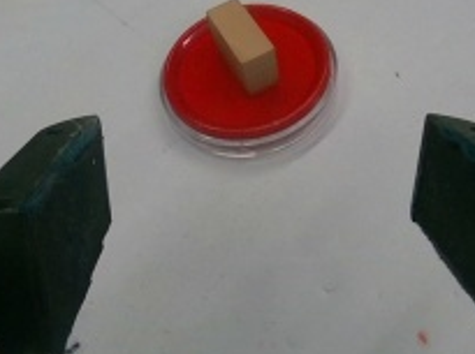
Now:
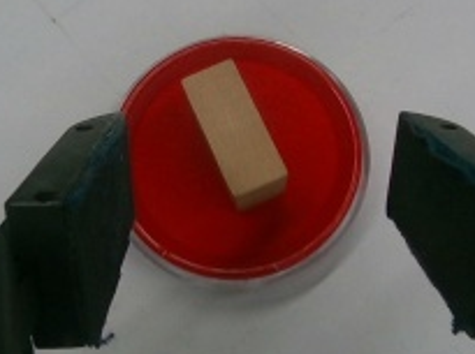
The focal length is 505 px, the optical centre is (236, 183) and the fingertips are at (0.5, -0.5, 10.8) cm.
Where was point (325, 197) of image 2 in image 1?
[306, 84]
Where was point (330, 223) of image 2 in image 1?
[310, 98]
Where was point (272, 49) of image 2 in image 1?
[266, 7]
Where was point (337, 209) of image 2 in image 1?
[314, 87]
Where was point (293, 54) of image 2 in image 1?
[280, 8]
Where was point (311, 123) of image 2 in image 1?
[295, 45]
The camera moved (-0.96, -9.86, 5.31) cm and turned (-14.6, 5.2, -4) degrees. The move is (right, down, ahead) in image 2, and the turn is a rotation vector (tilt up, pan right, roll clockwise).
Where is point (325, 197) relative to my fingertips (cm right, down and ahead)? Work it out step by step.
Match in image 1: (306, 84)
Lens distortion: small
Corrected for the turn = (306, 84) rotated by (14.6, -5.2, 4) degrees = (276, -54)
Disparity in y = -54 − 197 = -251 px
Pixels from centre = -54 − 183 = -237 px
Depth = (focal length × move down − pixels from centre × move ahead) ÷ disparity = (505 × (-9.86) − (-237) × 5.31) ÷ (-251) = (-4979.3 − (-1258.47)) ÷ (-251) = -3720.83 ÷ (-251) = 14.8 cm
Right of the camera = (x − centre x) × depth ÷ focal length = (325 − 236) × 14.8 ÷ 505 = 2.6 cm
Down from the camera = (y − centre y) × depth ÷ focal length = (197 − 183) × 14.8 ÷ 505 = 0.4 cm
Offset = (right, down, depth) − fingertips = (2.6, 0.4, 14.8) − (0.5, -0.5, 10.8) = (2.1, 0.9, 4.0) cm
If I closed now, would that point be between the fingertips? no
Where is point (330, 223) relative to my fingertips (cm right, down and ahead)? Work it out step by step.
Match in image 1: (310, 98)
Lens distortion: small
Corrected for the turn = (310, 98) rotated by (14.6, -5.2, 4) degrees = (278, -37)
Disparity in y = -37 − 223 = -260 px
Pixels from centre = -37 − 183 = -220 px
Depth = (focal length × move down − pixels from centre × move ahead) ÷ disparity = (505 × (-9.86) − (-220) × 5.31) ÷ (-260) = (-4979.3 − (-1168.2)) ÷ (-260) = -3811.1 ÷ (-260) = 14.7 cm
Right of the camera = (x − centre x) × depth ÷ focal length = (330 − 236) × 14.7 ÷ 505 = 2.7 cm
Down from the camera = (y − centre y) × depth ÷ focal length = (223 − 183) × 14.7 ÷ 505 = 1.2 cm
Offset = (right, down, depth) − fingertips = (2.7, 1.2, 14.7) − (0.5, -0.5, 10.8) = (2.2, 1.7, 3.9) cm
If I closed now, would that point be between the fingertips? no
